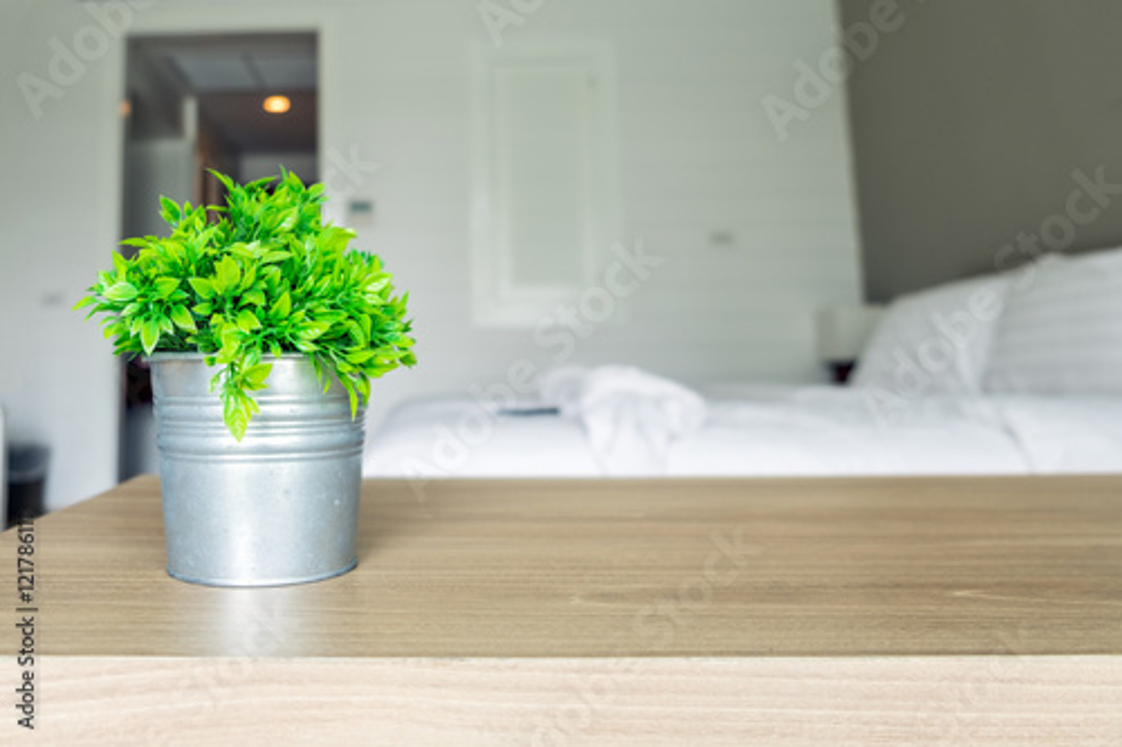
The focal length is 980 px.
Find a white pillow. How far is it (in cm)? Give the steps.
Location: (934, 339)
Edges: (860, 386), (1008, 286)
Span in the image = √((1008 − 860)² + (386 − 286)²) = 179 px
True span ≈ 47.9 cm
Distance = focal length × true span ÷ span in the image = 980 × 47.9 ÷ 179 = 262.2 cm
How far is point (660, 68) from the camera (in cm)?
391.3
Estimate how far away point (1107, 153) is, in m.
2.463
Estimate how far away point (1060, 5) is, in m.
2.635
